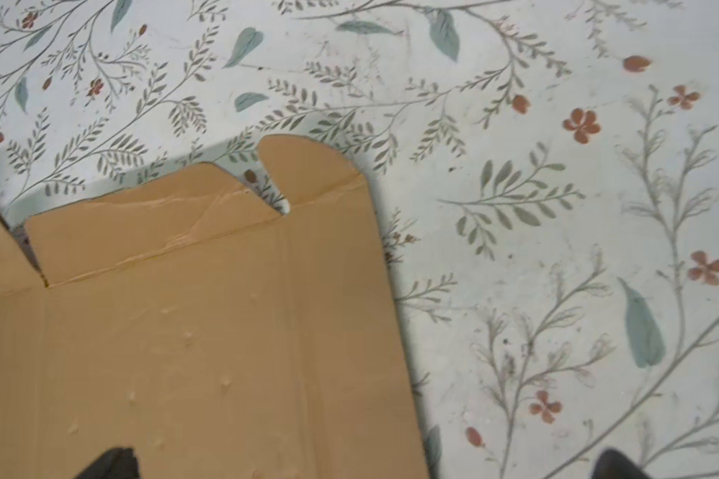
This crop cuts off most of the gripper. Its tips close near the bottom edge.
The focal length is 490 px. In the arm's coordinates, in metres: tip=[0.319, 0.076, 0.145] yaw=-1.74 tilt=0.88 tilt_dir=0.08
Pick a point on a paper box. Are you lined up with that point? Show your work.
Paper box: at (109, 377)
Going straight down, the gripper lands at: (446, 435)
Offset right in the picture ≈ -0.185 m
Offset up in the picture ≈ 0.026 m
Picture right, in the arm's axes = (cos(yaw), sin(yaw)) = (cos(-1.74), sin(-1.74)) = (-0.168, -0.986)
Picture up, in the arm's axes = (-sin(yaw), cos(yaw)) = (0.986, -0.168)
Move = offset right · picture right + offset up · picture up = -0.185 · (-0.168, -0.986) + 0.026 · (0.986, -0.168) = (0.057, 0.178) m
Goal = tip + move = (0.319, 0.076) + (0.057, 0.178) = (0.376, 0.254) m
Distance to move = √(0.057² + 0.178²) = 0.187 m
Lined up (within 0.02 m)? 0.187 ≥ 0.02, so no
